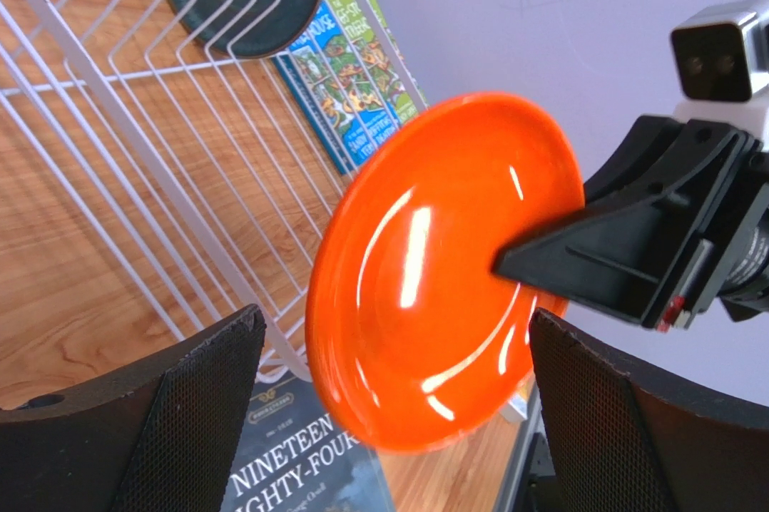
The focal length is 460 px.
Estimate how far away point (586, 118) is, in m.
0.685
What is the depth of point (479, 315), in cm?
21.0
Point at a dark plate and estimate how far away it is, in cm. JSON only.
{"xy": [250, 21], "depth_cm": 38.1}
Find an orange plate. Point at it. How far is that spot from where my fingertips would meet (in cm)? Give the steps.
Where the fingertips would meet: pixel (394, 320), depth ≈ 14.9 cm
Orange plate: pixel (426, 278), depth ≈ 19.0 cm
Ahead = object depth - fingertip depth = 19.0 - 14.9 = 4.1 cm
Right of the fingertips ≈ 1.3 cm
Down from the fingertips ≈ -1.2 cm
Distance = √(ahead² + right² + down²) = √(4.1² + 1.3² + (-1.2)²) = 4.5 cm
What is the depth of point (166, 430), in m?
0.087
